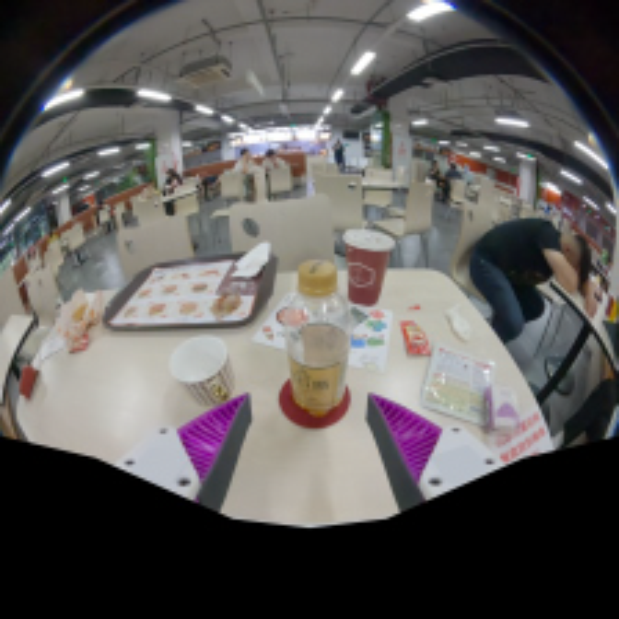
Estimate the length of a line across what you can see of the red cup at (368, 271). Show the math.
Physical size ≈ 13.6 cm
Endpoints: (368, 230), (368, 305)
Apparent size = 305 − 230 = 75 px
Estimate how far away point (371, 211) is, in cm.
344.0
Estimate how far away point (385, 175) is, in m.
2.520
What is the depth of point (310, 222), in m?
0.768
